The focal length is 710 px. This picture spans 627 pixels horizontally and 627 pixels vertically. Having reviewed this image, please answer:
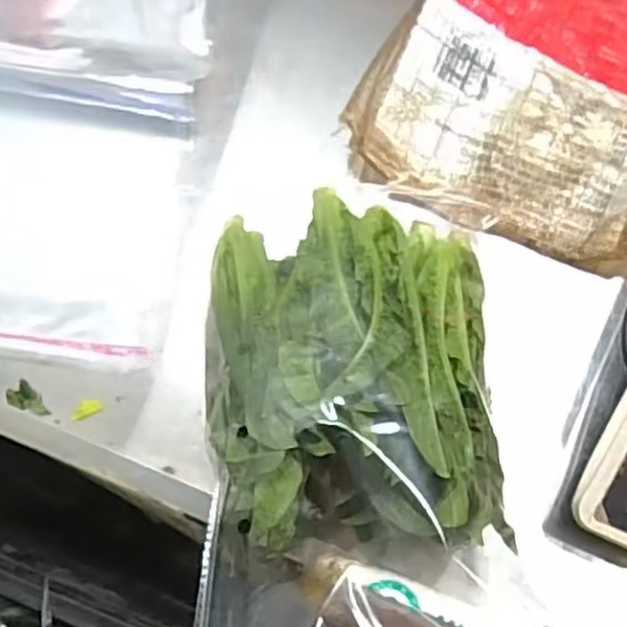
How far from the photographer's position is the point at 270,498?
36.1cm

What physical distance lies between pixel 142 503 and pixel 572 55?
0.433 meters

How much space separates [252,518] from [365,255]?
158 mm

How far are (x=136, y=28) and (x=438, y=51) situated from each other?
0.217m

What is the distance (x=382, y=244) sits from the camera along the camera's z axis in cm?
42.4

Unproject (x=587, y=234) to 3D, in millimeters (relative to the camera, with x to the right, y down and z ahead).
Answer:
(191, -53, 496)

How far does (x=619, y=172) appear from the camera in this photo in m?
0.511

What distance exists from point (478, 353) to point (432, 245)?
2.85 inches

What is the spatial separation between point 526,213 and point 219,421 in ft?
0.861

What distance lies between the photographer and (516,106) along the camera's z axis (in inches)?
21.10

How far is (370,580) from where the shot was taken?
386mm

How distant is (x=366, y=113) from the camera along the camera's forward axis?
1.685 feet

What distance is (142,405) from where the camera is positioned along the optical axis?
49.4 centimetres

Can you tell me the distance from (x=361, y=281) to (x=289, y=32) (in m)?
0.266

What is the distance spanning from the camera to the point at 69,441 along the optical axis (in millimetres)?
470

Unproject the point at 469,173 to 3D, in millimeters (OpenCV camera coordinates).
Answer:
(114, -94, 528)

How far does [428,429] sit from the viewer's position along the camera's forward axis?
362 millimetres

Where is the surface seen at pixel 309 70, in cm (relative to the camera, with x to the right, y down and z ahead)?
(0.3, -17.0, 58.3)
